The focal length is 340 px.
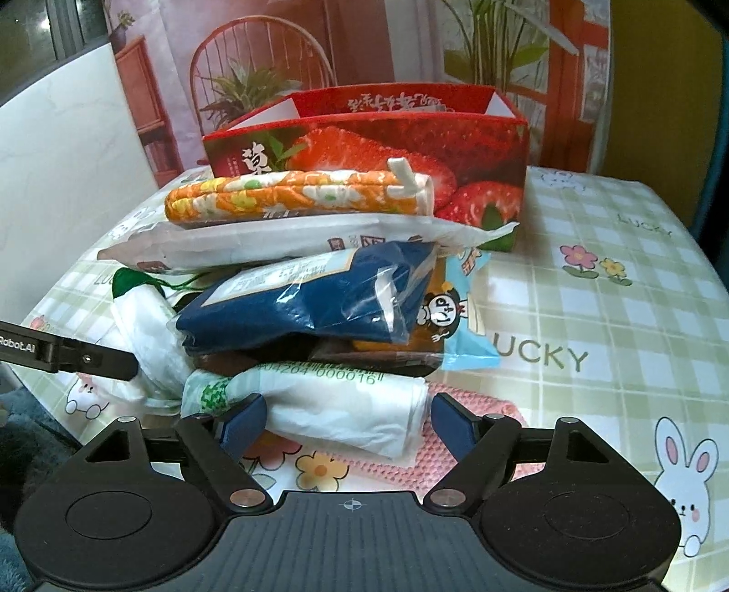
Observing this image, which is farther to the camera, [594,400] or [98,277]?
[98,277]

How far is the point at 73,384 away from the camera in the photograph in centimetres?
25.4

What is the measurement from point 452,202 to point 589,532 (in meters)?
0.279

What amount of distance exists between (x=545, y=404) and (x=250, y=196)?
231mm

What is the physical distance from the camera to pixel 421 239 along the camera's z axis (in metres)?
0.193

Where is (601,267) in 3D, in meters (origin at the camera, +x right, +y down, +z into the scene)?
(0.244, -0.050, 0.264)

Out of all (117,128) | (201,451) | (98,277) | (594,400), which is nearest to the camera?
(201,451)

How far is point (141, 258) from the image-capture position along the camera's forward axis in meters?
0.232

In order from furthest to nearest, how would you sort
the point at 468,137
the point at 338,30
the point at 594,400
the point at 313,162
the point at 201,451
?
the point at 338,30
the point at 313,162
the point at 468,137
the point at 594,400
the point at 201,451

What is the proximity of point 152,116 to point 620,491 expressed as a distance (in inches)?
45.32

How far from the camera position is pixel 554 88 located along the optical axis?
401mm

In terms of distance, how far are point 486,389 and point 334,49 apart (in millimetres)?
622

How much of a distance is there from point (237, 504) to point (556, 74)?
0.662 m

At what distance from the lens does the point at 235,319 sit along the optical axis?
17.1 centimetres

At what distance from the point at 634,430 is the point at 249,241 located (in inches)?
11.11

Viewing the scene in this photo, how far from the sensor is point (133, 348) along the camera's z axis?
0.635 ft

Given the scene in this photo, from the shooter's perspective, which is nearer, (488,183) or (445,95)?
(488,183)

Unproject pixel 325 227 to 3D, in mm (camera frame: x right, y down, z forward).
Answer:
(-15, -53, 193)

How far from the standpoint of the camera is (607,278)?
0.830ft

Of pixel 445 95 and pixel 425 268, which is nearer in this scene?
pixel 425 268

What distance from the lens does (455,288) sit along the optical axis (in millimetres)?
194

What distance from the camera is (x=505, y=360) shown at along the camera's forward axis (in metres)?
0.215

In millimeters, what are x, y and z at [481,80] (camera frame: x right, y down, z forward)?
(232, -424, 464)
